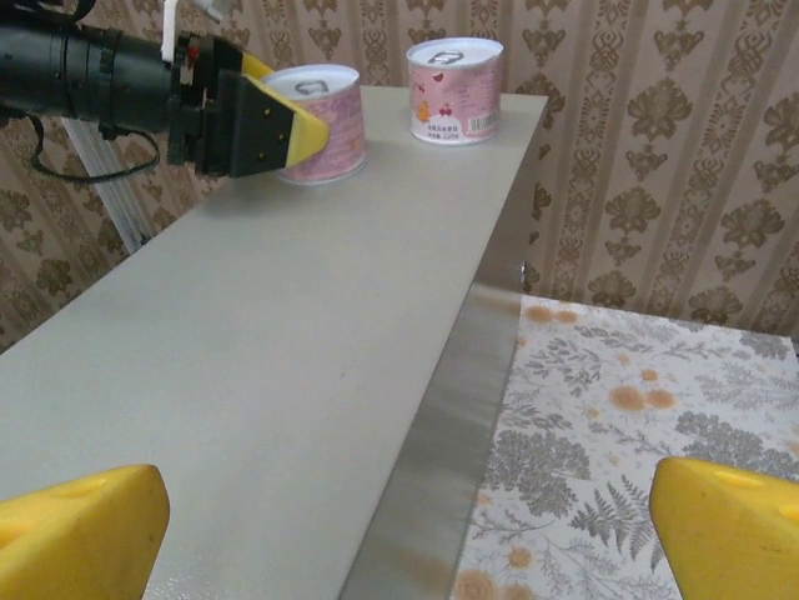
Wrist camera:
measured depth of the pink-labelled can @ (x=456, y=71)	35.2 cm.
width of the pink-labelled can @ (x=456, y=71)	6.8 cm.
